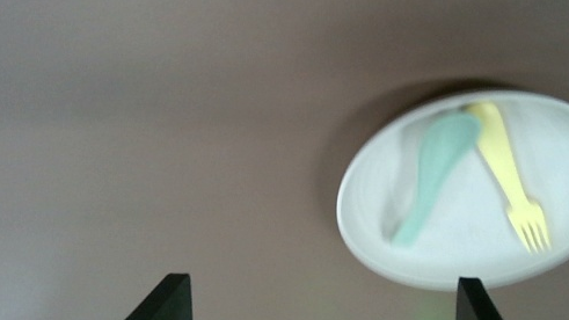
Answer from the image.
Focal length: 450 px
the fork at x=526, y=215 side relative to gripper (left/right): right
